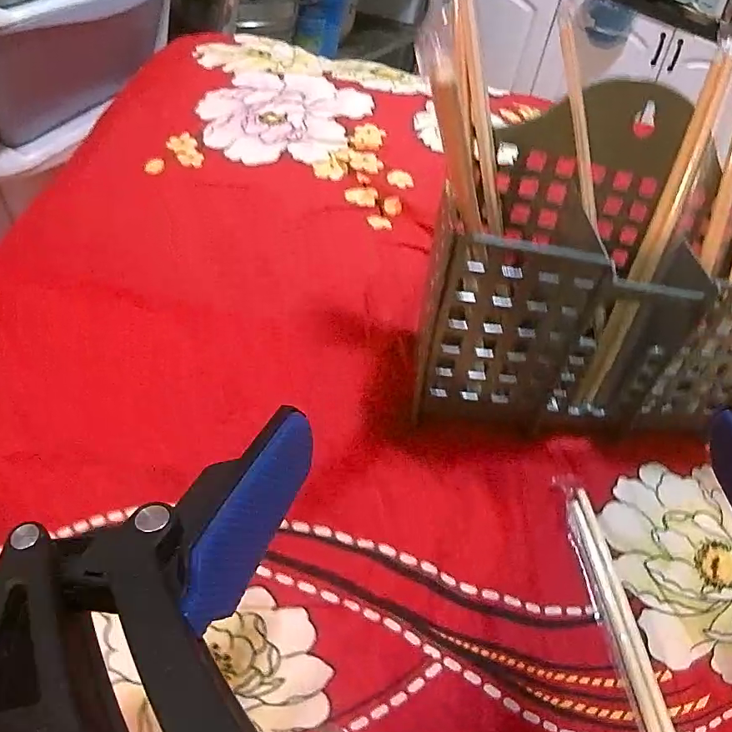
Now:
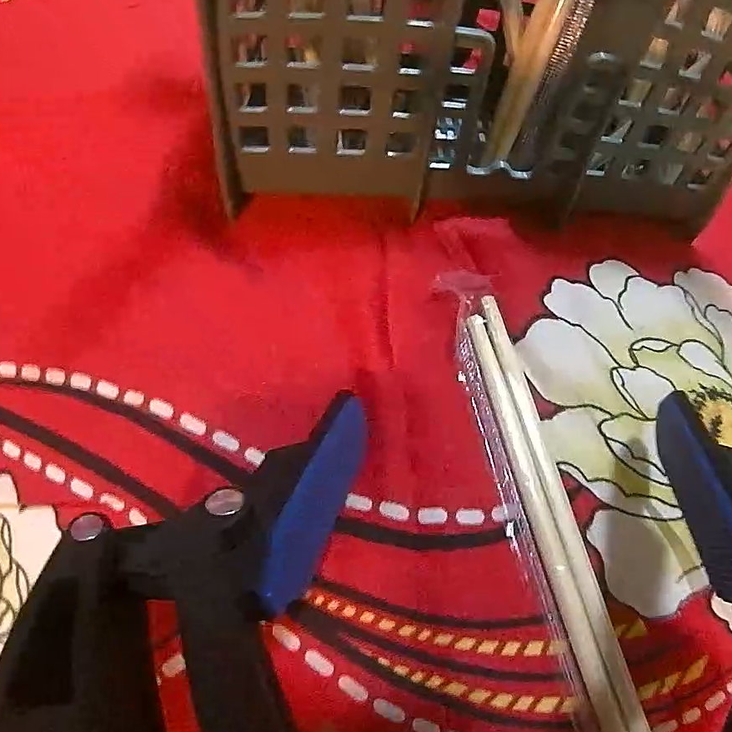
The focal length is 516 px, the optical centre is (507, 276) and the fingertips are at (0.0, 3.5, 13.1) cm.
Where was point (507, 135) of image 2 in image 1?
[592, 388]
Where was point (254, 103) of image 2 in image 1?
[446, 370]
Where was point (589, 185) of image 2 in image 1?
[641, 417]
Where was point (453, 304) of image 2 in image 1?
[561, 494]
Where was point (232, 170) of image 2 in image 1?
[421, 402]
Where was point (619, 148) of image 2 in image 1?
[661, 396]
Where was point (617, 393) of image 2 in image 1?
[655, 544]
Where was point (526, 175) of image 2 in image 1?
[603, 412]
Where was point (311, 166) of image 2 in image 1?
[473, 405]
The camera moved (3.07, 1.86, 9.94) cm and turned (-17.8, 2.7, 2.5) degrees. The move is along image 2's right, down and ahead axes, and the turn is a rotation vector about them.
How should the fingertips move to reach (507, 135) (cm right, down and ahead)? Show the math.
In image 1: (592, 388)
Lens distortion: too large to triangulate
Estimated depth ~ 15.2 cm
Right of the camera = (x - centre x) * depth / focal length = (507 - 507) * 15.2 / 516 = 0.0 cm
Down from the camera = (y - centre y) * depth / focal length = (135 - 276) * 15.2 / 516 = -4.2 cm
Offset = (right, down, depth) - fingertips = (0.0, -4.2, 15.2) - (0.0, 3.5, 13.1) = (0.0, -7.7, 2.1) cm
Between the fingers? no
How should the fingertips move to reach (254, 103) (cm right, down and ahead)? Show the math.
In image 1: (446, 370)
Lens distortion: too large to triangulate
Estimated depth ~ 12.2 cm
Right of the camera ~ -6.8 cm
Down from the camera ~ -4.7 cm
Offset = (right, down, depth) - fingertips = (-6.8, -4.7, 12.2) - (0.0, 3.5, 13.1) = (-6.8, -8.2, -0.9) cm
Between the fingers? no
